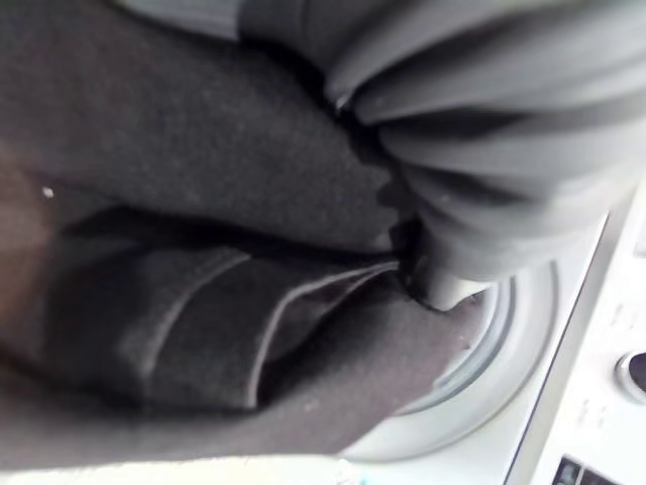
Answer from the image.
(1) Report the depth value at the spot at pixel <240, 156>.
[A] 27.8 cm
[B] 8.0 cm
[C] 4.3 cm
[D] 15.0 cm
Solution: [B] 8.0 cm
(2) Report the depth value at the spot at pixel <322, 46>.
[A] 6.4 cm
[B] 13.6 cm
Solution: [A] 6.4 cm
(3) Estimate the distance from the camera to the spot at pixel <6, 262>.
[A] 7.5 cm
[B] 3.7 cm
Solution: [A] 7.5 cm
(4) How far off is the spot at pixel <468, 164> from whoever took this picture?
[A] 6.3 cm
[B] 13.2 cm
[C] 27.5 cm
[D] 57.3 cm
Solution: [A] 6.3 cm
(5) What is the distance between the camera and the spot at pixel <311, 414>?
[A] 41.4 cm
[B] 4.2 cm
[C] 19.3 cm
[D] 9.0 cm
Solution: [D] 9.0 cm
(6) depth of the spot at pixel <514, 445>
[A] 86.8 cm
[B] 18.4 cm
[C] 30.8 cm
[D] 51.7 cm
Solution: [C] 30.8 cm
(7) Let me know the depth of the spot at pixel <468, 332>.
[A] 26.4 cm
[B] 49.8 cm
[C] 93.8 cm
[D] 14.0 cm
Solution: [D] 14.0 cm
